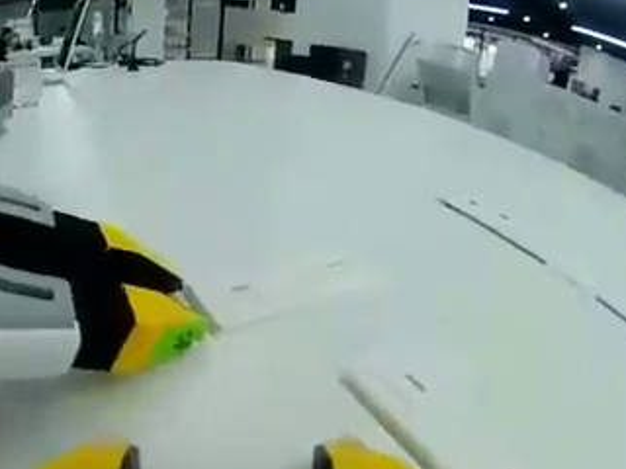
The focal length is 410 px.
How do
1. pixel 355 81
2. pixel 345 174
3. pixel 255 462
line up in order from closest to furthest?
1. pixel 255 462
2. pixel 345 174
3. pixel 355 81

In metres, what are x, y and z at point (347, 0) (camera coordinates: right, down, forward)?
(0.339, -1.739, 2.745)

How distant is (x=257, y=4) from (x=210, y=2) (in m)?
0.744

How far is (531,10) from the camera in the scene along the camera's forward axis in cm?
492.5

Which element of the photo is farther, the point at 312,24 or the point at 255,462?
the point at 312,24

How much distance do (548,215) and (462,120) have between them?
2169 millimetres

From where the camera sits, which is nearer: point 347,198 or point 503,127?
point 347,198

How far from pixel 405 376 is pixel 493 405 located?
0.045 metres

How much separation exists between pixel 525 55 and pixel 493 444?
2487 mm

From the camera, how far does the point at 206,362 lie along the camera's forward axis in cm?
15.9

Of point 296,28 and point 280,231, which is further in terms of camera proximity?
point 296,28

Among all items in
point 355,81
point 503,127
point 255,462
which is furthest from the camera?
point 355,81

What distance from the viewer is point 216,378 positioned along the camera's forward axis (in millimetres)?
153

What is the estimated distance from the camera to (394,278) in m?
0.246

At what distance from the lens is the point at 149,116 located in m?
0.550

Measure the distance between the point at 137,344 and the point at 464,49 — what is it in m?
2.702

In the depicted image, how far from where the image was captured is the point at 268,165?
401mm

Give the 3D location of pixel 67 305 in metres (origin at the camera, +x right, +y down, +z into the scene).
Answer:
(-0.072, 0.022, 0.106)

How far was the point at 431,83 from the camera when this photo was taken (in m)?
2.488

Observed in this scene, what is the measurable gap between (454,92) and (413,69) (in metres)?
0.347

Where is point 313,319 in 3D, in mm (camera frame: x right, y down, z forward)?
(1, 41, 198)

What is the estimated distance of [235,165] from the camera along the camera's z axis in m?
0.388

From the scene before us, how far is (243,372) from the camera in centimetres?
15.9
